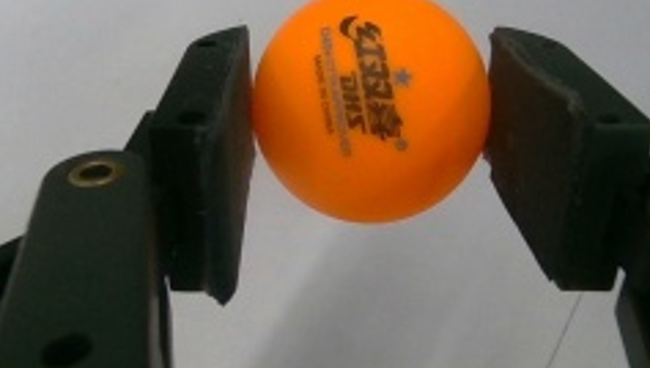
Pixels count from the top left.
- How far is the spot at pixel <623, 70> away from the spot at pixel <566, 259>? Measure in centimetres.
- Approx. 17.1 centimetres.
- Camera distance of the spot at pixel <212, 355>? Measure in centimetres.
- Approx. 16.9 centimetres.
- If I'm looking through this camera, how far away is the spot at pixel <563, 166>? Measure in centimetres.
- Approx. 8.4 centimetres.
- What is the direct line distance between the spot at pixel <223, 361> and the spot at pixel <503, 306>? Measure in centimetres.
- Approx. 8.4 centimetres.
- what depth is the spot at pixel <223, 361> at
Measure in centimetres.
- Approx. 16.8 centimetres.
- If I'm looking through this camera, how far away is the spot at pixel <623, 70>? Measure in centimetres.
- Approx. 22.8 centimetres.
- How far is the spot at pixel <371, 179> from the spot at pixel <563, 166>? Measure in centimetres.
- Approx. 2.8 centimetres.
- The spot at pixel <503, 306> closer than the spot at pixel <371, 179>? (yes/no)
- No.
